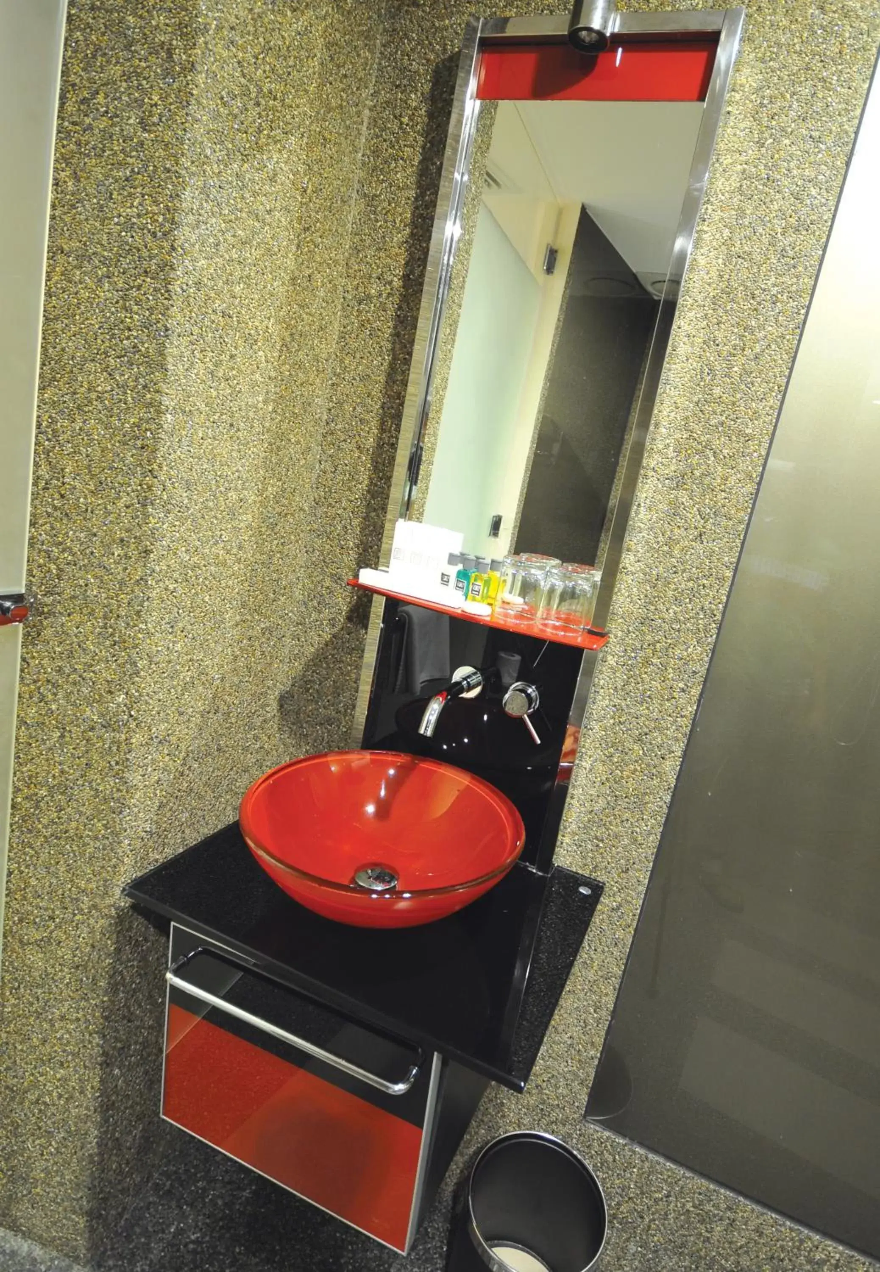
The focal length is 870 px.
width across the tall rectangular mirror near (557, 289) = 41 centimetres
width across the chrome mirror frame = 41 centimetres
the chrome mirror frame vs the black granite countertop bigger = The chrome mirror frame
estimated width of the wall-mounted vanity cabinet near (350, 1024) = 43 centimetres
larger by longest dimension, the red glass vessel sink vs the tall rectangular mirror near (557, 289) = The tall rectangular mirror
